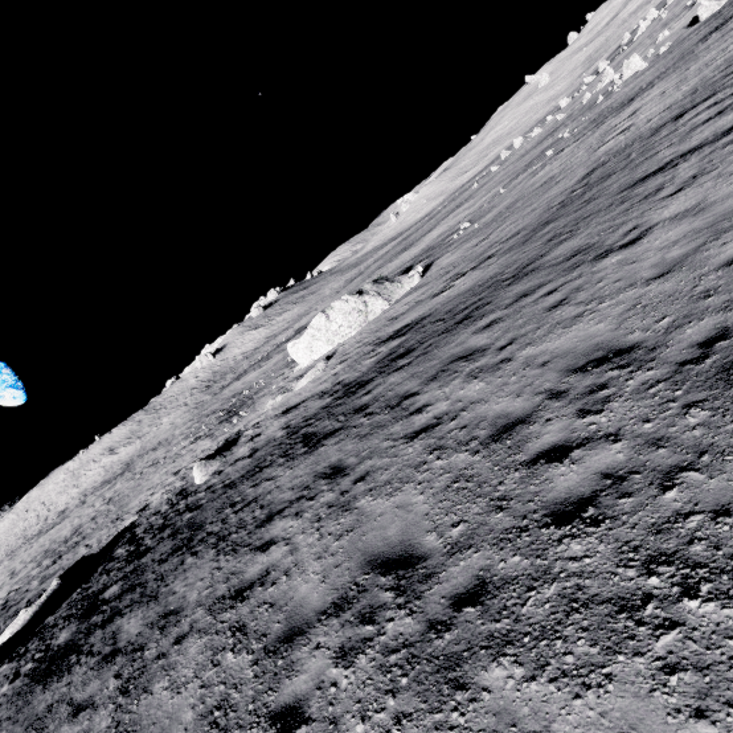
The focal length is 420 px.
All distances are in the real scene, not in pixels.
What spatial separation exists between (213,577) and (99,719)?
2593 millimetres

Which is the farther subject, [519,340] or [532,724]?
[519,340]

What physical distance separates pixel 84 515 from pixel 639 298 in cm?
5003

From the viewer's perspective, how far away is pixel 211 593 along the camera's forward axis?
8.02 m

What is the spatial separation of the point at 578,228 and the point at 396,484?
9942 millimetres

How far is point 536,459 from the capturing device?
5.21 metres

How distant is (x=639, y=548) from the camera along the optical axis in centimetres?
336

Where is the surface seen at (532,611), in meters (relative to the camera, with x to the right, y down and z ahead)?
(1.43, 2.11, 3.51)

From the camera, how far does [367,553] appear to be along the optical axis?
19.2ft

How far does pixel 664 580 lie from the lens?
302 cm

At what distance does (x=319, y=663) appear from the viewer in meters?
4.69

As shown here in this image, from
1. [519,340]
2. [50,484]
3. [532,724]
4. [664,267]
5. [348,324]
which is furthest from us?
[50,484]

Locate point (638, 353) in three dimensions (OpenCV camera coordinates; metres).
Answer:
(3.68, -0.16, 5.63)

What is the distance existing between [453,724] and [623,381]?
4296 mm

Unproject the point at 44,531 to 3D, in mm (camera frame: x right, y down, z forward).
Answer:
(-40168, 20654, 53195)

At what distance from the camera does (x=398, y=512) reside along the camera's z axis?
20.4 feet

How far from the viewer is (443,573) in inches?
181

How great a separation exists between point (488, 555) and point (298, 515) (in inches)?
197

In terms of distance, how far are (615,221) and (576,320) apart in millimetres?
4913

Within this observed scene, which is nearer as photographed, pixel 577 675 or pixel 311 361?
pixel 577 675

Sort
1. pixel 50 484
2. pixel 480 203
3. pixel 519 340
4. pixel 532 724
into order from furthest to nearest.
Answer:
pixel 50 484, pixel 480 203, pixel 519 340, pixel 532 724

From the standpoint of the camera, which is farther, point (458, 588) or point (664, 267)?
point (664, 267)

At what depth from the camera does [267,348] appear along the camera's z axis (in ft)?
213
